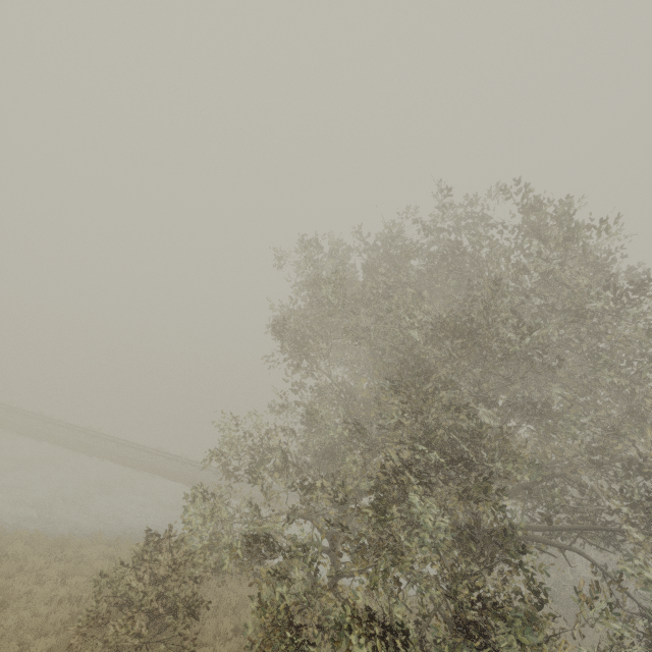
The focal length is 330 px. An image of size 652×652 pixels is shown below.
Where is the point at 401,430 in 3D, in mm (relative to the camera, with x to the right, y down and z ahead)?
(1915, 2635, 8227)

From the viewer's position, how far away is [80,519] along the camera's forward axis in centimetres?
1584

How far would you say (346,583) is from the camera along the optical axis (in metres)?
17.6

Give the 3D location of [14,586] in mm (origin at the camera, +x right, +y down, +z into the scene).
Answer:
(-9219, 7710, 9656)

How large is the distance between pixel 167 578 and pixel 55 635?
13.0ft

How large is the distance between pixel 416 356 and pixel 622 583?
2431cm

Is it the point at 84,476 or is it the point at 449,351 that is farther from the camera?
the point at 84,476

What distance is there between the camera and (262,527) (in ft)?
29.5

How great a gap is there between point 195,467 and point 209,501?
2092 cm

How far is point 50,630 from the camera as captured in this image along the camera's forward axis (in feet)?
29.0

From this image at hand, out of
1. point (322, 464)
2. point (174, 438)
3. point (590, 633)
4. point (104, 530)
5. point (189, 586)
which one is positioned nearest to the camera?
point (189, 586)

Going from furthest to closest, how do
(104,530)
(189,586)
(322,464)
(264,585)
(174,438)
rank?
(174,438) → (104,530) → (322,464) → (189,586) → (264,585)

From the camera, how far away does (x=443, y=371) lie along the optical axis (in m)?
8.17

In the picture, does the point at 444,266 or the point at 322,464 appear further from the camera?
the point at 322,464

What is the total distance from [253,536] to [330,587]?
15.0 feet

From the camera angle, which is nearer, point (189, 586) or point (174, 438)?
point (189, 586)

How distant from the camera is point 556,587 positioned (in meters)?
20.3

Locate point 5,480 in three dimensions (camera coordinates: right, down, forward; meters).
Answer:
(-17.44, 8.40, 17.75)
